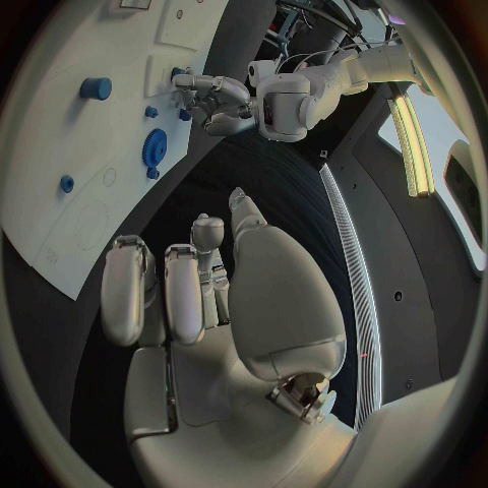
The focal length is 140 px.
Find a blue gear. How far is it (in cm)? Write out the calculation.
Position in the image: (155, 151)
Endpoints: (154, 130), (154, 167)
Apparent span = 167 - 130 = 37 px
Actual span ≈ 5.5 cm
Depth = focal length × actual span / apparent span = 140 × 5.5 / 37 = 20.8 cm
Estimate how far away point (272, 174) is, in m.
1.30
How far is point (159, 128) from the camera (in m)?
0.19
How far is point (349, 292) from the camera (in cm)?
104.3
